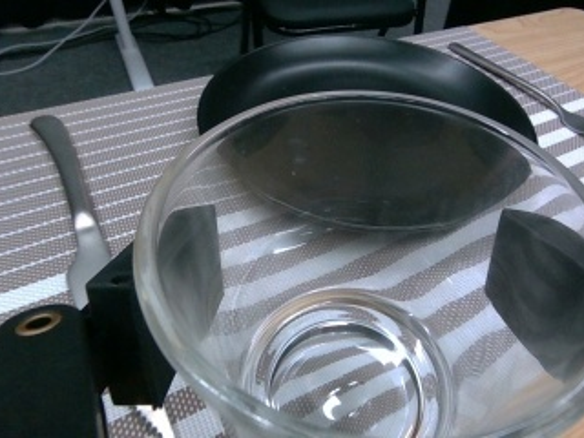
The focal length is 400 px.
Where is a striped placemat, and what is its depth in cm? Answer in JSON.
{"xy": [11, 227], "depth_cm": 20.6}
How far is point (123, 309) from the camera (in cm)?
6.4
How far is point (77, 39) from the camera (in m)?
1.598
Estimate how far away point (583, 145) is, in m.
0.287
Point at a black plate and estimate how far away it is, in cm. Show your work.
Position in the image: (360, 75)
Edges: (209, 83), (505, 89)
Span in pixels = sqrt((505 - 209)**2 + (89 - 83)**2) = 296 px
Physical span ~ 20.4 cm
Distance = focal length * physical span / span in pixels = 400 * 20.4 / 296 = 27.6 cm
